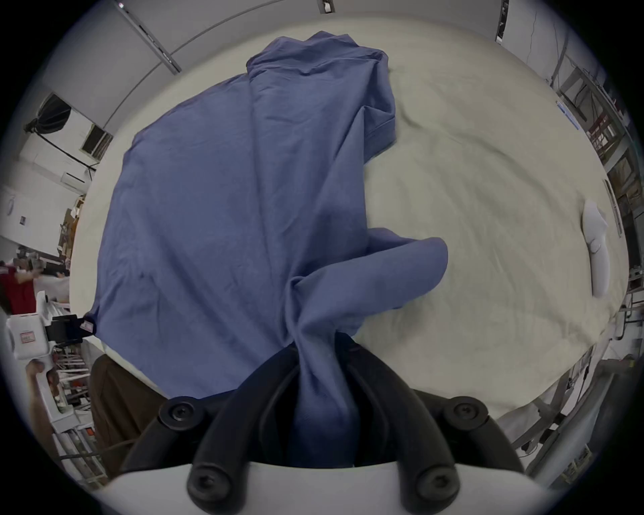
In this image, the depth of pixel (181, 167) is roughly 21.7 cm.
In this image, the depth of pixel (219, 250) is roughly 19.0 cm.
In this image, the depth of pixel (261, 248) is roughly 18.4 cm.
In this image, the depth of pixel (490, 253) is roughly 10.9 cm.
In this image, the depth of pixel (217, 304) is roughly 17.9 cm.
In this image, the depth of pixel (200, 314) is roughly 17.8 cm.
